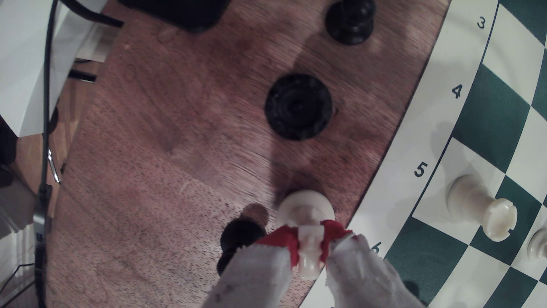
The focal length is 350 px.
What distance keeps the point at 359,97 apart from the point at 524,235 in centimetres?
11.3

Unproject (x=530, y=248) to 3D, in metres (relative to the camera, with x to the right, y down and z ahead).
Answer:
(0.128, 0.046, 0.134)

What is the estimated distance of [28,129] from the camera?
15.6cm

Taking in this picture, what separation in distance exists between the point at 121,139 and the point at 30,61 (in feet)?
0.304

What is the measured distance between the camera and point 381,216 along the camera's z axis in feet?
0.446

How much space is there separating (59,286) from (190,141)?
0.436 ft

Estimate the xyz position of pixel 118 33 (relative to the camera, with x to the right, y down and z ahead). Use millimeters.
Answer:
(-75, -57, 130)

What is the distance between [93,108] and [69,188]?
44 mm

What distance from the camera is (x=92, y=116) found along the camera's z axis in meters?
0.136

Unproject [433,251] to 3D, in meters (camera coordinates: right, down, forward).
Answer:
(0.064, 0.040, 0.138)

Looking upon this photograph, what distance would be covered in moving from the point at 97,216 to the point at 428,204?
150 millimetres

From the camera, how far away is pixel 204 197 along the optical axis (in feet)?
0.456

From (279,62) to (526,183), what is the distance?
12.8 centimetres

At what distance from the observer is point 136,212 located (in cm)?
14.2

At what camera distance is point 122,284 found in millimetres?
150

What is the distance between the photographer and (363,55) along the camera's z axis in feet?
0.418

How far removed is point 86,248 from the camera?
0.148 metres

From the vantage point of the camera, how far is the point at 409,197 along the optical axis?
0.134m
